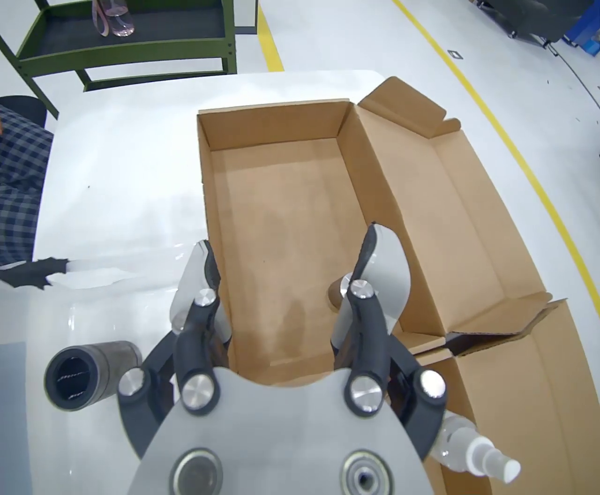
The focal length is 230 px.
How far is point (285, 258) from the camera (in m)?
0.292
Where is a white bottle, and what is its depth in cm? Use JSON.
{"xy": [459, 447], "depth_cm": 14.6}
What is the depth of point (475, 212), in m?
0.361
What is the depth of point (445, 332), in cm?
21.3
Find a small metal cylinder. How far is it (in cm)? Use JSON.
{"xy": [82, 375], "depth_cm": 19.3}
